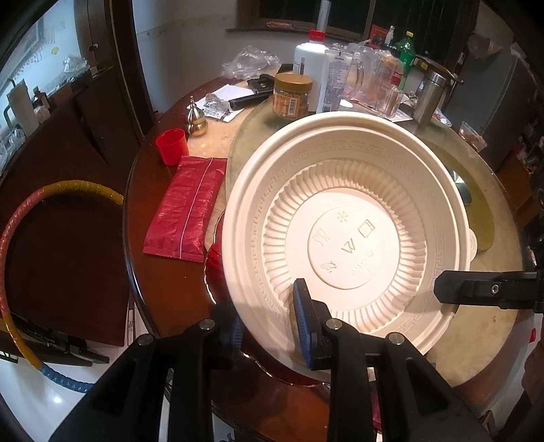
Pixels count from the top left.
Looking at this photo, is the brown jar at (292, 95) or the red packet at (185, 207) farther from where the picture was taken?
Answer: the brown jar
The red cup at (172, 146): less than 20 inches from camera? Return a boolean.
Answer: True
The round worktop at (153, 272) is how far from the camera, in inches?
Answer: The camera is 8.9 inches from the round worktop at (153, 272).
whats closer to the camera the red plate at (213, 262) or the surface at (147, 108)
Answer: The red plate at (213, 262) is nearer the lens.
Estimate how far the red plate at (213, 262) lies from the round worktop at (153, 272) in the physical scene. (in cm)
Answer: 12.5 centimetres or so.
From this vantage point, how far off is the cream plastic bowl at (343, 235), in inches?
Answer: It's about 5.2 inches away.
